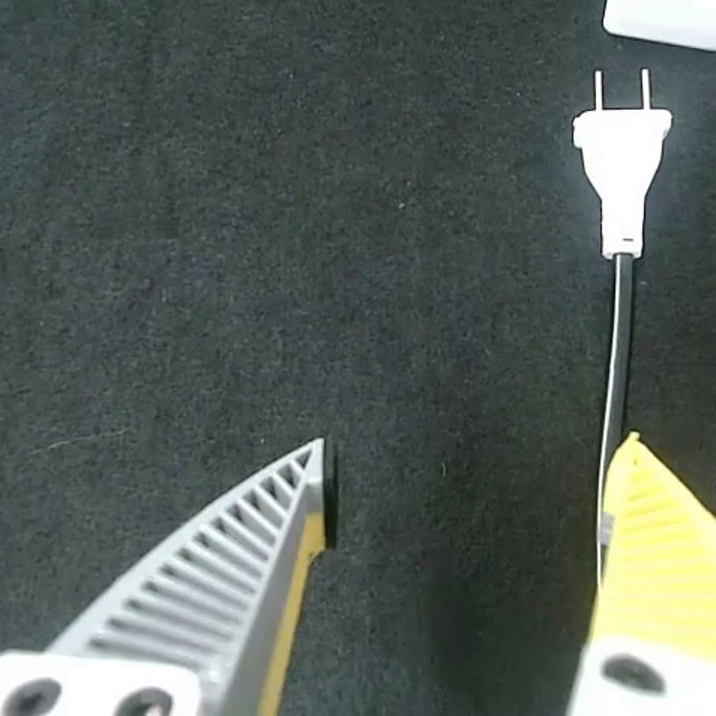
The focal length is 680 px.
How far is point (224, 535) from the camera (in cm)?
10.0
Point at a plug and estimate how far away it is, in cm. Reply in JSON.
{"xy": [619, 138], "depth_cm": 18.3}
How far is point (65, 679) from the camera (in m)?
0.071
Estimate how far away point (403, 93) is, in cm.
20.1
